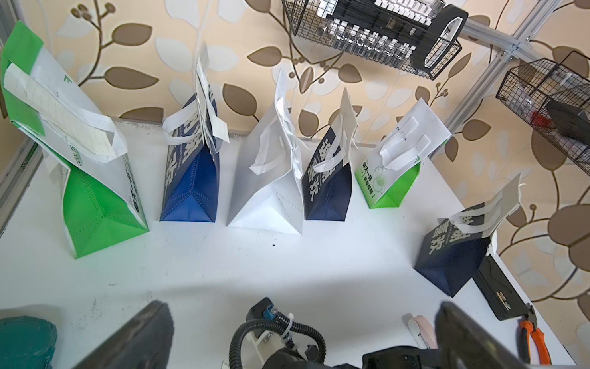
Query: Any idea how far the surface at (456, 258) is from the surface at (375, 216)? Give it in inches. Digits only.
Result: 8.1
Query: Let me know the depth of the surface at (350, 90). Give it in inches. Digits only.
Result: 30.4
Query: What's the spatial distance between the surface at (336, 169) and the surface at (296, 274)? Give it in inches. Digits only.
Result: 8.3
Query: Please determine whether the surface at (476, 126) is closer to the camera than the surface at (375, 216).
Result: nope
Query: Which is nearest the camera out of the surface at (296, 274) and the surface at (119, 343)?
Result: surface at (119, 343)
Query: Camera-to-surface at (336, 169) range? Give it in inches. Digits only.
Result: 21.1
Query: Can you measure the surface at (119, 343) to the surface at (476, 126)? Give it in inches. Digits only.
Result: 42.7
Query: The surface at (456, 258) — depth? Give it in inches. Digits only.
Result: 22.3
